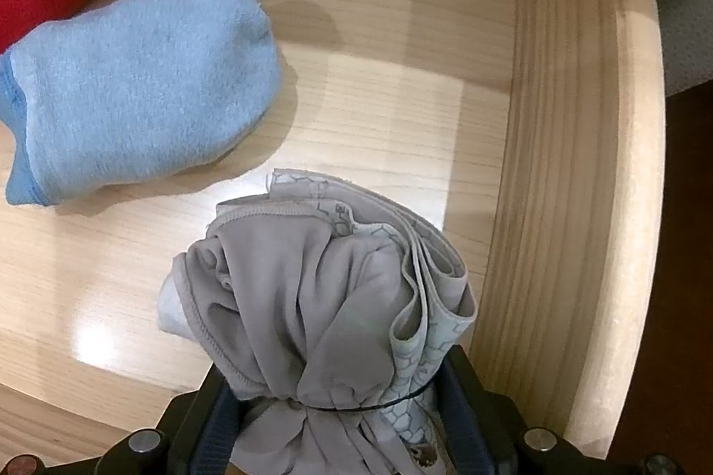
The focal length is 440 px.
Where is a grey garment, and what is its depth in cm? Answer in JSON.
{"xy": [325, 299], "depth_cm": 9.1}
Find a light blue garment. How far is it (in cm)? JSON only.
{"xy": [151, 84], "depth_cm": 10.1}
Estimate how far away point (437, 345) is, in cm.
9.4
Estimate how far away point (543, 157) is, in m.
0.119
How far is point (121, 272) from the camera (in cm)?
14.3
